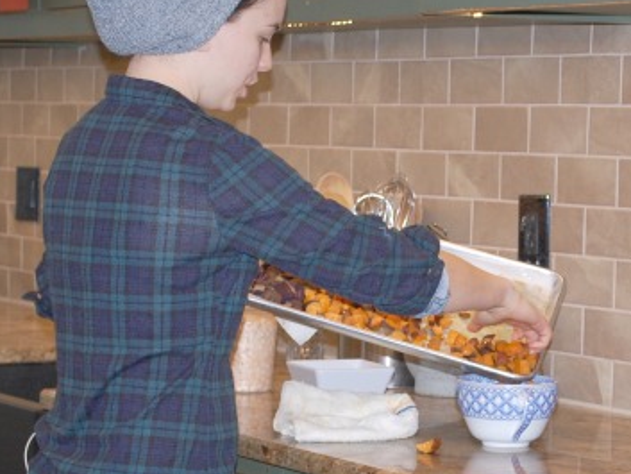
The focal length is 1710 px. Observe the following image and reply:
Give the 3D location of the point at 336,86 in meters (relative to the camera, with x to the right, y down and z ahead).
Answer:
(0.04, -0.28, 3.27)

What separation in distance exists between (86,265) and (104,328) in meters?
0.07

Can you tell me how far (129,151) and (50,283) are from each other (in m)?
0.20

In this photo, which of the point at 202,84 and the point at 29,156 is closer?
the point at 202,84

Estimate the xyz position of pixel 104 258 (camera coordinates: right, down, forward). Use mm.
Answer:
(-231, 24, 1902)

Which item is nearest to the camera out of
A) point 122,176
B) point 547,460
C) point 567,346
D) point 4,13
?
point 122,176

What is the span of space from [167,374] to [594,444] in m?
0.79

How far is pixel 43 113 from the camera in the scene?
4162mm

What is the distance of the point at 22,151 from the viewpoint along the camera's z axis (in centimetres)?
427

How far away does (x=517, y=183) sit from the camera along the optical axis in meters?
2.87

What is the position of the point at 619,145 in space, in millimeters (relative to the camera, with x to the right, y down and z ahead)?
(479, -144, 2686)

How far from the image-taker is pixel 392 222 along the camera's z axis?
298 centimetres

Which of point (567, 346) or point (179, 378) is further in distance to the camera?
point (567, 346)

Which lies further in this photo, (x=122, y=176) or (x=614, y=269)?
(x=614, y=269)

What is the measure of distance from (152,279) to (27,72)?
7.97ft

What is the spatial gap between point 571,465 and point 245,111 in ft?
4.68

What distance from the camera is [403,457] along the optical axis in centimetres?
232

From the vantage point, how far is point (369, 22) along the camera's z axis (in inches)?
108

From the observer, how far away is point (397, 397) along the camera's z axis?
8.12ft

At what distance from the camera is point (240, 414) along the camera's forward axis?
2658 mm

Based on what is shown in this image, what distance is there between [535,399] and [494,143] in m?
0.68

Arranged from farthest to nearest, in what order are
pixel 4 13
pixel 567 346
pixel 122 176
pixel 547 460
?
pixel 4 13 > pixel 567 346 > pixel 547 460 > pixel 122 176

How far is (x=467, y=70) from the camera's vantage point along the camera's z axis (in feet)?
9.71
